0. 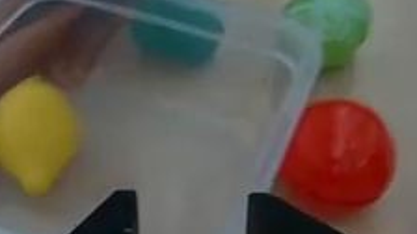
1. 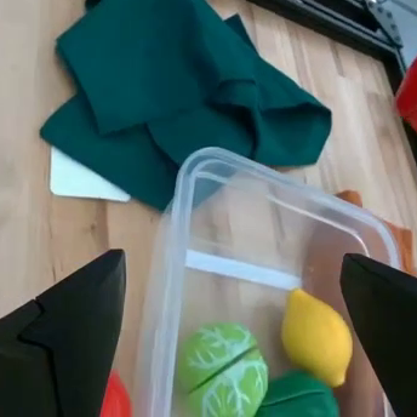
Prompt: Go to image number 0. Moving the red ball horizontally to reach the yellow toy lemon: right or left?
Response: left

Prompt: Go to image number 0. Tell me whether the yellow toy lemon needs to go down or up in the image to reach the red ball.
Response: down

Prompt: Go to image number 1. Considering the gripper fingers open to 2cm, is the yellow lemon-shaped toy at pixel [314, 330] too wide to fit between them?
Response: yep

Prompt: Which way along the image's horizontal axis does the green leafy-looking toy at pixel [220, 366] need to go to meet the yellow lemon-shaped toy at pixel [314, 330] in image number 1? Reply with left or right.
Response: right

